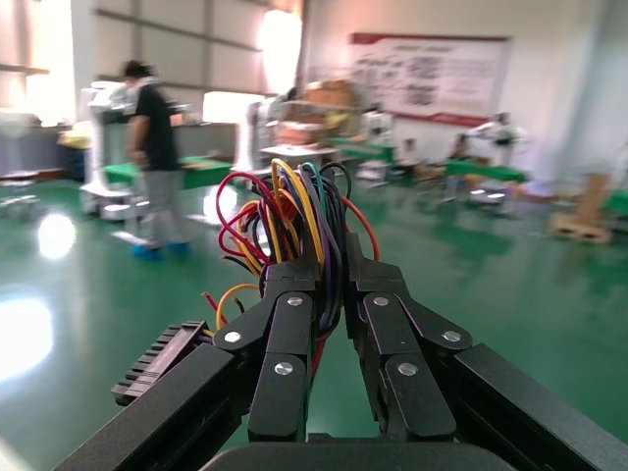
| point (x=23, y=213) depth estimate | 394 centimeters |
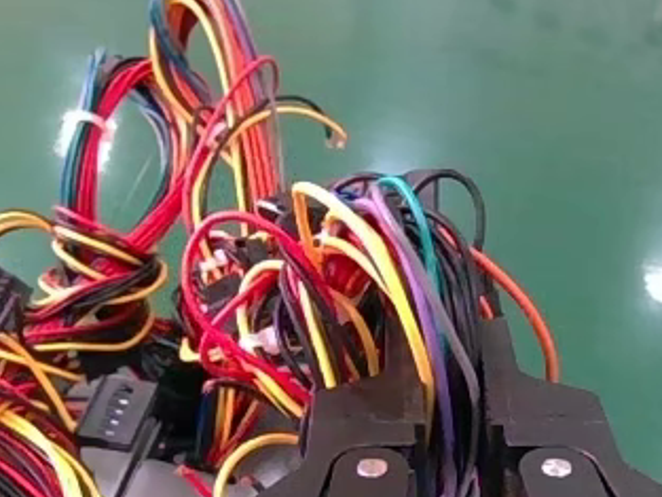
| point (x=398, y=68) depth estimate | 273 centimeters |
